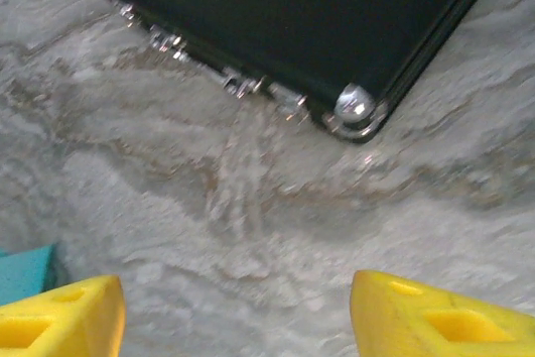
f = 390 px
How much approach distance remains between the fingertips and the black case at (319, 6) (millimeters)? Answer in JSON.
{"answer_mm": 199}

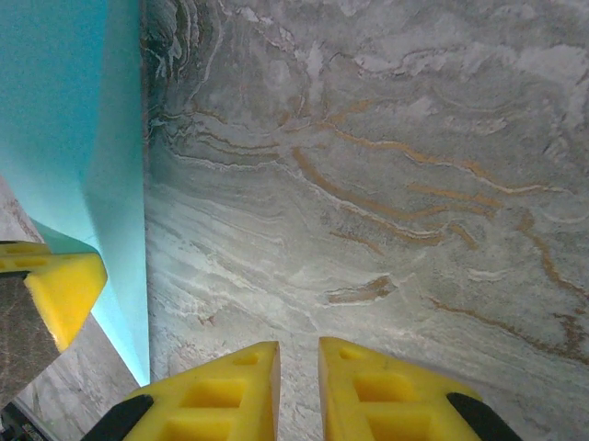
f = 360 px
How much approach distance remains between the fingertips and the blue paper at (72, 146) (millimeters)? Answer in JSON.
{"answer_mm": 74}

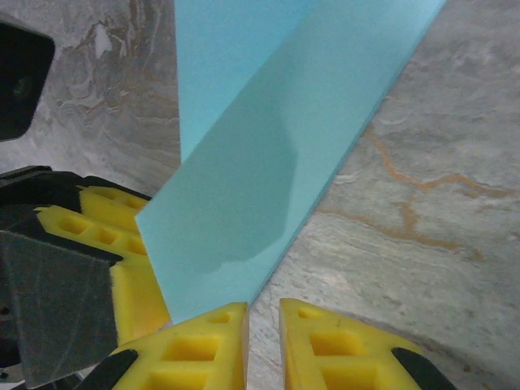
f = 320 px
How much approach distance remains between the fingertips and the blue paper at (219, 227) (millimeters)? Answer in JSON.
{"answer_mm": 41}

